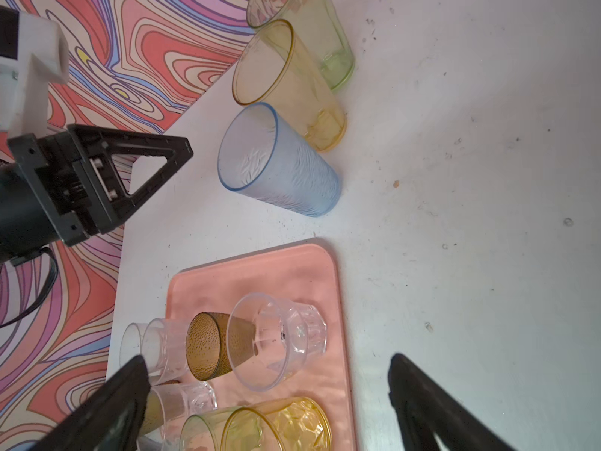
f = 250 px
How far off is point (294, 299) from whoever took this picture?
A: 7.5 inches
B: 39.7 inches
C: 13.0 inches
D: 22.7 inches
C

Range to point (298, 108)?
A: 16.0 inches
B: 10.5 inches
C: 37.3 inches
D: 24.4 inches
B

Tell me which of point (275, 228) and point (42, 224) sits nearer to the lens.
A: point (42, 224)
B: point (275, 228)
A

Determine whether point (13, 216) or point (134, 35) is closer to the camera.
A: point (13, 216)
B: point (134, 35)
A

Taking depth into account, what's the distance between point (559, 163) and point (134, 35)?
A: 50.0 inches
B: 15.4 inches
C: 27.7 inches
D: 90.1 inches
C

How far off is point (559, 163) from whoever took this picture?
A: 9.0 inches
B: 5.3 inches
A

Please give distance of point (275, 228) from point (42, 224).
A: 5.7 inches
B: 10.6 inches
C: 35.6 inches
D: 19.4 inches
B

